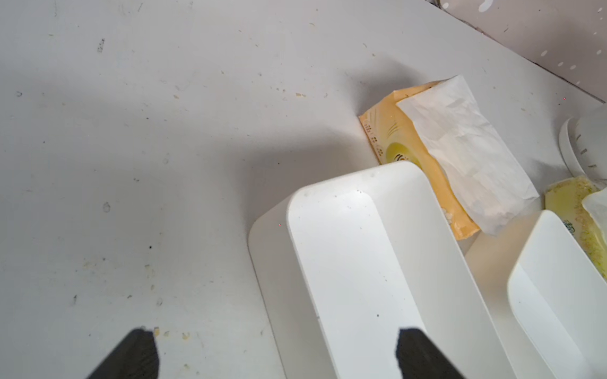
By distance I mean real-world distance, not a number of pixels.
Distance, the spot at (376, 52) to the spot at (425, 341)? 35.0cm
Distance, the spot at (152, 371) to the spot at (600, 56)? 83.1cm
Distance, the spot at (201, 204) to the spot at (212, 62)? 11.2cm
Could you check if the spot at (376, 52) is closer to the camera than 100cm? yes
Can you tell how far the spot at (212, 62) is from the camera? 27.7cm
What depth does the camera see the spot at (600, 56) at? 64.7cm
